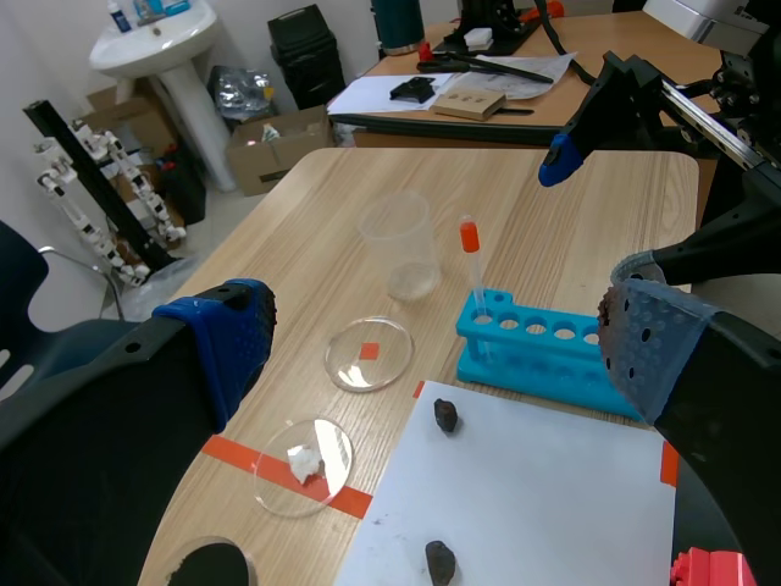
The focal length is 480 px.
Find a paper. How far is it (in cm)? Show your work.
Pixel: (541, 497)
Opposite edges: (380, 484), (664, 484)
Size in the image = 664 - 380 = 284 px
True size ≈ 21.2 cm
Distance from the camera = focal length × true size / size in the image = 480 × 21.2 / 284 = 35.8 cm
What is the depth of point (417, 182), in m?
0.695
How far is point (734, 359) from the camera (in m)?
0.078
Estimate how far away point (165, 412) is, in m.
0.084
